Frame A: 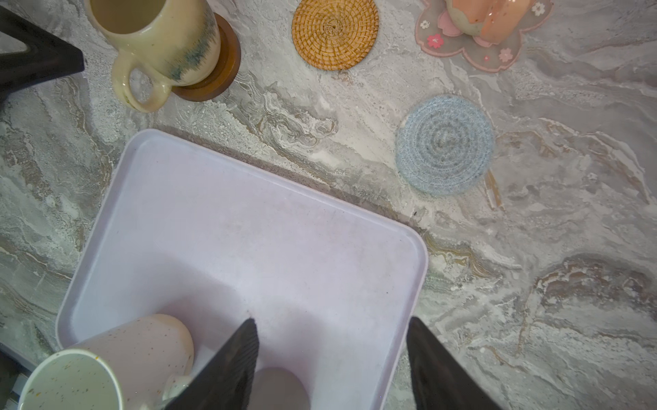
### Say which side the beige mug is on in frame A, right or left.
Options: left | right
left

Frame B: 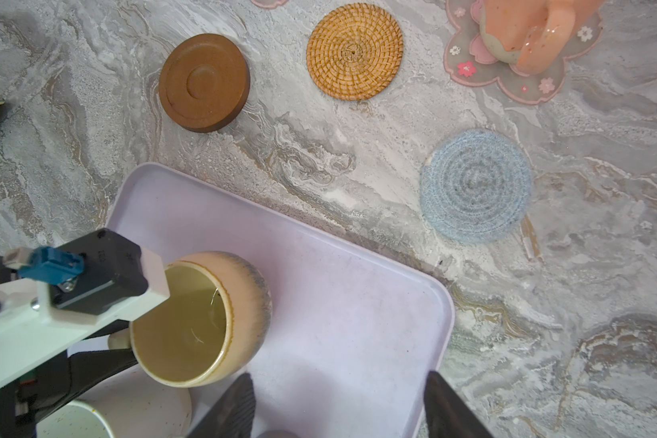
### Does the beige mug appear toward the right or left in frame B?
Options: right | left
right

